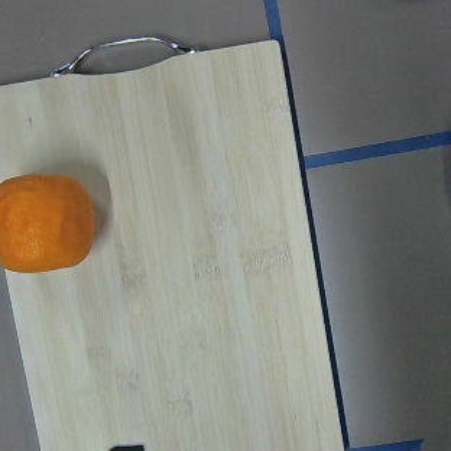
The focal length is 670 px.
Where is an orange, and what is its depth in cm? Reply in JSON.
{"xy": [39, 226], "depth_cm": 45.0}
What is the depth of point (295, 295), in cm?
52.1
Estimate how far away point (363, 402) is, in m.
0.536
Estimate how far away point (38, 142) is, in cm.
52.0
